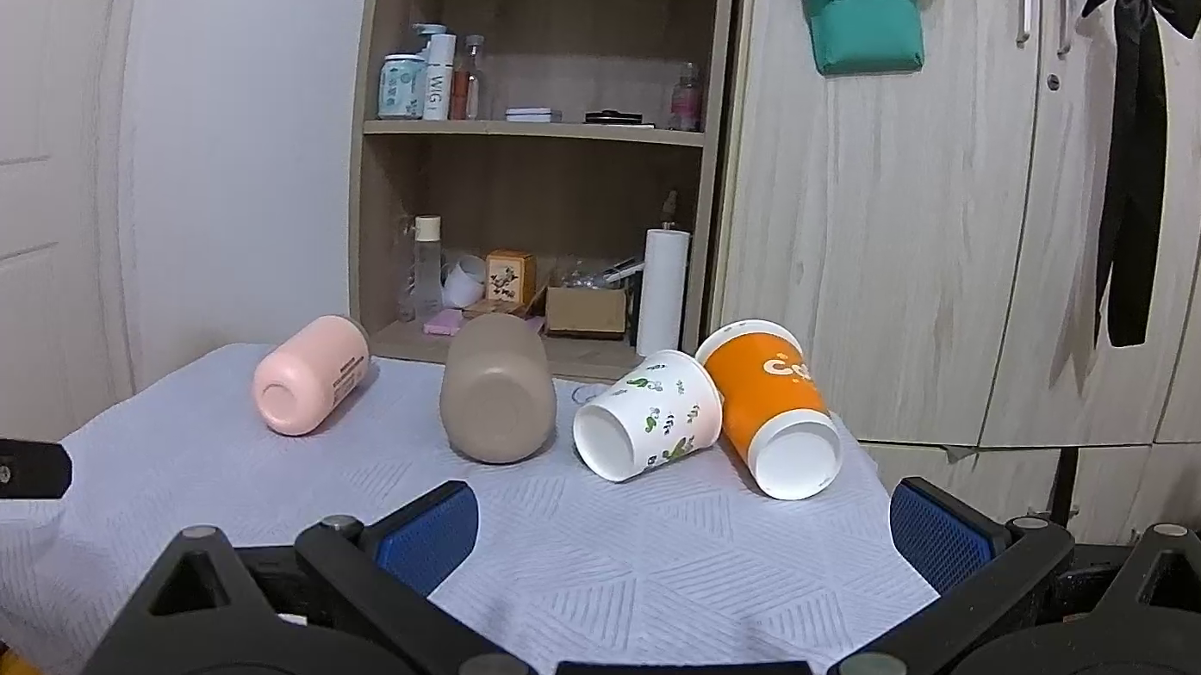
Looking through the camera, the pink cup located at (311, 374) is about 38.4 cm away.
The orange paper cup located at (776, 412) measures 7.0 cm across.
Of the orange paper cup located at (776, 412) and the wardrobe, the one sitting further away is the wardrobe.
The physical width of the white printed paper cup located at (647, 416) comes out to 6.2 cm.
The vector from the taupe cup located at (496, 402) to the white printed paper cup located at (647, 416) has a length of 9.3 cm.
